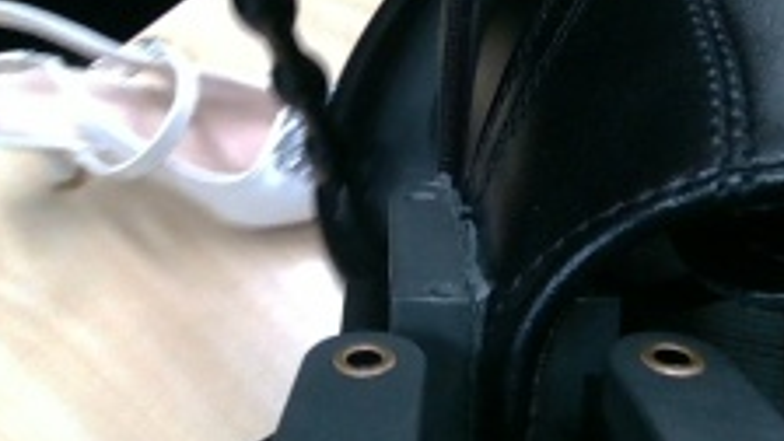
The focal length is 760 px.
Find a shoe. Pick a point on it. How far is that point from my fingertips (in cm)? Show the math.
Where the fingertips would meet: pixel (471, 243), depth ≈ 11.2 cm
Shoe: pixel (138, 117), depth ≈ 36.3 cm
Forward = object depth - fingertip depth = 36.3 - 11.2 = 25.1 cm
Right of the fingertips ≈ -13.9 cm
Down from the fingertips ≈ -4.5 cm
Straight-line distance = √(forward² + right² + down²) = √(25.1² + (-13.9)² + (-4.5)²) = 29.0 cm
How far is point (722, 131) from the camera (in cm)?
7.2
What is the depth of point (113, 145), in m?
0.339
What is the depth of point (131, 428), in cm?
31.9
